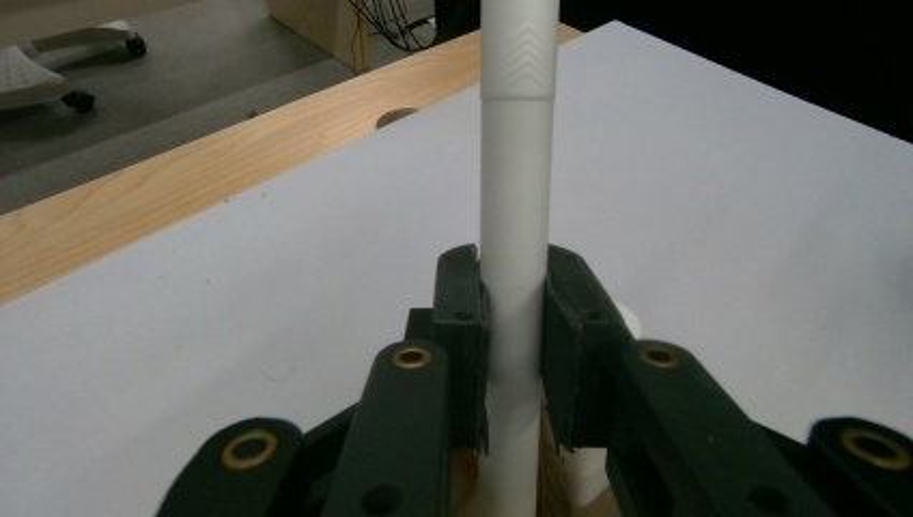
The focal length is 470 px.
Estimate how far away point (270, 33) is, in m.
1.71
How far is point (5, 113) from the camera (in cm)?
131.3
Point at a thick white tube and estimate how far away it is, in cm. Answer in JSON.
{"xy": [511, 57], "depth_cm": 8.2}
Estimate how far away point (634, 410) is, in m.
0.07
